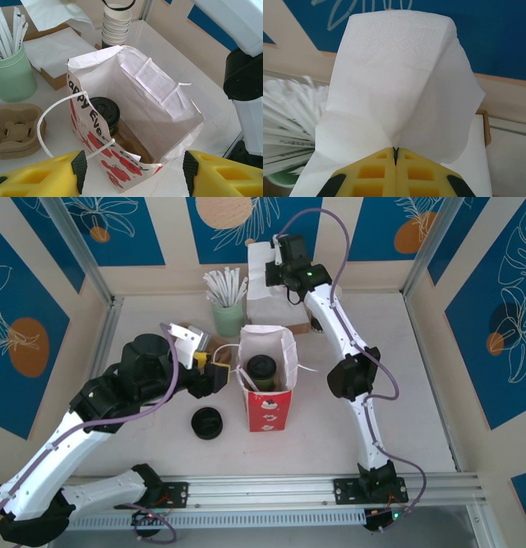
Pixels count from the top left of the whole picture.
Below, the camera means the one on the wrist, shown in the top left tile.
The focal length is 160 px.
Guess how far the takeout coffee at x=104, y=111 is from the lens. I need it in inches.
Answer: 14 inches.
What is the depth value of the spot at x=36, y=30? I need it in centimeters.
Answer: 58 centimeters.
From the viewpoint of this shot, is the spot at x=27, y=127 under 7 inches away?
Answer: No.
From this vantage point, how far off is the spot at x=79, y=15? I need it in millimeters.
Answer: 353 millimeters.
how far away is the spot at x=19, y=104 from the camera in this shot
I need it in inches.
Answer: 14 inches.
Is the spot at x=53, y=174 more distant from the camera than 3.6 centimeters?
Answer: Yes.
